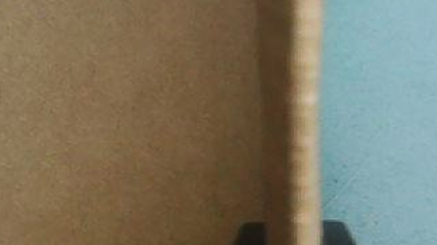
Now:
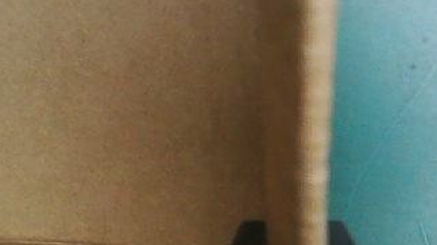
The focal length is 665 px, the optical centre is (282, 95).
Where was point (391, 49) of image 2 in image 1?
[333, 167]
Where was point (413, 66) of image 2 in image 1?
[344, 179]
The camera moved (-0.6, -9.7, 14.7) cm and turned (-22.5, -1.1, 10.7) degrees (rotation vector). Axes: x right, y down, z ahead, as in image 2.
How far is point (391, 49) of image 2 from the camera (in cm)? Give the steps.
Same point in image 1: (333, 167)
Lens distortion: small
Without the rotation = (333, 167) rotated by (22.5, 1.1, -10.7) degrees = (336, -111)
Shift in y = -111 - 49 = -160 px
Pixels from centre = -111 - 95 = -206 px
Depth = (focal length * move down - pixels from centre * move ahead) / shift = (665 * (-9.7) - (-206) * 14.7) / (-160) = (-6450.5 - (-3028.2)) / (-160) = -3422.3 / (-160) = 21.4 cm
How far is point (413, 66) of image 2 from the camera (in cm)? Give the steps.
Same point in image 1: (344, 179)
Lens distortion: small
Without the rotation = (344, 179) rotated by (22.5, 1.1, -10.7) degrees = (349, -100)
Shift in y = -100 - 66 = -166 px
Pixels from centre = -100 - 95 = -195 px
Depth = (focal length * move down - pixels from centre * move ahead) / shift = (665 * (-9.7) - (-195) * 14.7) / (-166) = (-6450.5 - (-2866.5)) / (-166) = -3584 / (-166) = 21.6 cm
